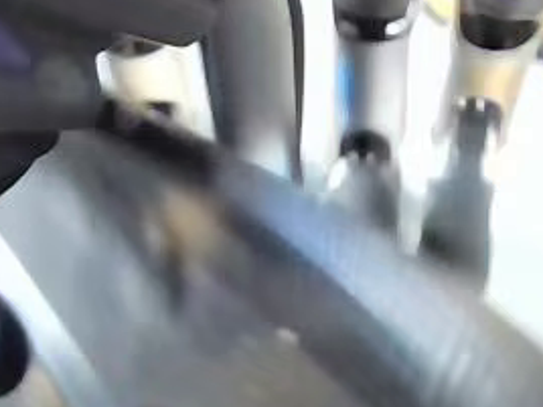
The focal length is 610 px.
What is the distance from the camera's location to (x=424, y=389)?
10.3 centimetres

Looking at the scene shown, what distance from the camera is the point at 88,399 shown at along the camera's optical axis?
117 millimetres

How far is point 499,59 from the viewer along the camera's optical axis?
0.12 m

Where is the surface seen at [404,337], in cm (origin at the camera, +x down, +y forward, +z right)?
(2.2, 10.2, 2.2)

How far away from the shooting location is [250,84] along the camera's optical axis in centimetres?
11.5

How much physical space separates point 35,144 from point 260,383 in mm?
64

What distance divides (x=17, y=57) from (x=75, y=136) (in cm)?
6.0

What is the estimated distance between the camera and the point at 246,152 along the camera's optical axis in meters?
0.13

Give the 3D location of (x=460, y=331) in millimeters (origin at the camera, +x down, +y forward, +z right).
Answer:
(20, 95, 29)

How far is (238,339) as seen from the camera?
117 millimetres

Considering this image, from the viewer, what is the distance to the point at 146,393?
0.12m

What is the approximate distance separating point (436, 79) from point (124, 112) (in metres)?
0.07

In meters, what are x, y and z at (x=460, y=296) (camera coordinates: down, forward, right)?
(0.015, 0.097, 0.030)

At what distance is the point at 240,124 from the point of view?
12.0cm

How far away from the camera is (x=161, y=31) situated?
2.68 inches
